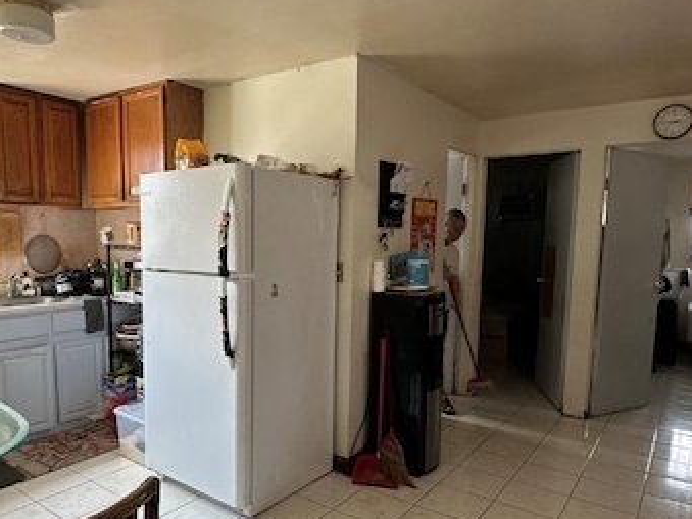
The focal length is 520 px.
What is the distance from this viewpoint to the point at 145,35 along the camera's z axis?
2.62 m

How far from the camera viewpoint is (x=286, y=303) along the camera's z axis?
266 cm

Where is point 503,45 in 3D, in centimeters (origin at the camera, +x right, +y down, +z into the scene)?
(77, -107, 287)

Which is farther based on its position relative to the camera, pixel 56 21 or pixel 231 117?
pixel 231 117

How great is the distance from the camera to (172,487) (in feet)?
9.11

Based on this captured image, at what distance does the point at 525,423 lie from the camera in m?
4.05

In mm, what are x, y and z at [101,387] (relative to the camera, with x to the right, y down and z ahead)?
(-1883, 983, 3748)

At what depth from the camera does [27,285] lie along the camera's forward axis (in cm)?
369

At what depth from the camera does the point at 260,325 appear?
2.51 metres

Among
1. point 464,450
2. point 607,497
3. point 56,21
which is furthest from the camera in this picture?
point 464,450

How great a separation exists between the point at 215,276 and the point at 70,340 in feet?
5.91

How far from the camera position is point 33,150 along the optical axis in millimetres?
3631

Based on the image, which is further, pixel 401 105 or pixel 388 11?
pixel 401 105

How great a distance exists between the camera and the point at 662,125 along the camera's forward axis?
3900 mm

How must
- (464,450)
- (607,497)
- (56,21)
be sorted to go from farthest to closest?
(464,450), (607,497), (56,21)

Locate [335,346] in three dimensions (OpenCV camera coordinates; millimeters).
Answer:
(-80, 525, 3061)

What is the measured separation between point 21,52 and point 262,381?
2.23 meters

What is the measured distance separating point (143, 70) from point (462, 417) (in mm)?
3345

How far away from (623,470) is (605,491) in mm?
363

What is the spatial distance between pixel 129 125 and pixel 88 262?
4.33 ft

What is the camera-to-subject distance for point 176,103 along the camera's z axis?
3.45m

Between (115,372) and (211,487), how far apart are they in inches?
65.4
